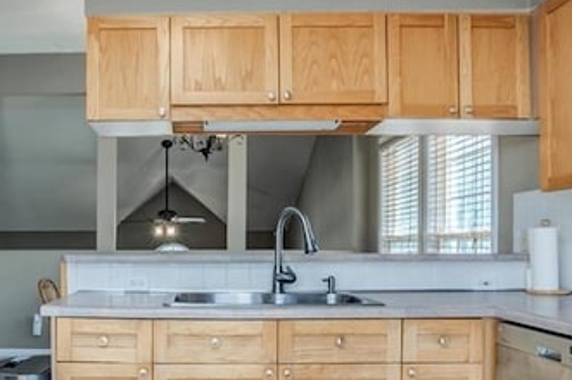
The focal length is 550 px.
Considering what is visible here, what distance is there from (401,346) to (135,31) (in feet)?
5.60

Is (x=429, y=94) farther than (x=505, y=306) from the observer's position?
Yes

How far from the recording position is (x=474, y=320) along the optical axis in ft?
7.01

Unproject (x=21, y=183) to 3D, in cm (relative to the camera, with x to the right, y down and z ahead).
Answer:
(-335, -9, 657)

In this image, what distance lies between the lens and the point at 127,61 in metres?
2.41

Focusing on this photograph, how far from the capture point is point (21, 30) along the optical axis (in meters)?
4.10

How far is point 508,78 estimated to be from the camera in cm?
269

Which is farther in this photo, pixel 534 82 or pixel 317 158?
pixel 317 158

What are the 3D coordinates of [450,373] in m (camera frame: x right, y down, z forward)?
(0.59, 0.68, 2.10)

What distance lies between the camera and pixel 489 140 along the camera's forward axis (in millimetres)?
3254

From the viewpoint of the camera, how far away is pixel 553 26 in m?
2.57

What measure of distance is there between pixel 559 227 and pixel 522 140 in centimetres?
46

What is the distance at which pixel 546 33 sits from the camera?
8.57 feet

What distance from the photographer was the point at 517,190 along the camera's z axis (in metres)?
2.96

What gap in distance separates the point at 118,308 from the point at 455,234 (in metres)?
2.43

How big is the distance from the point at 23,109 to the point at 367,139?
138 inches

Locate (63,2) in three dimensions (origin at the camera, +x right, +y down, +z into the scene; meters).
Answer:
(-1.51, -1.26, 3.66)

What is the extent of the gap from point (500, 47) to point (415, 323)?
1344 mm

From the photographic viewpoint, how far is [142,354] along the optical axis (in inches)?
74.6

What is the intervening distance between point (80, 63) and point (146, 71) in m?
2.67

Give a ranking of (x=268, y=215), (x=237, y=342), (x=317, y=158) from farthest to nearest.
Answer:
1. (x=268, y=215)
2. (x=317, y=158)
3. (x=237, y=342)

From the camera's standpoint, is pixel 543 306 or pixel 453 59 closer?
pixel 543 306

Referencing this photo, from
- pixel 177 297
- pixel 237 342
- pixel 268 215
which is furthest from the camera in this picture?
pixel 268 215
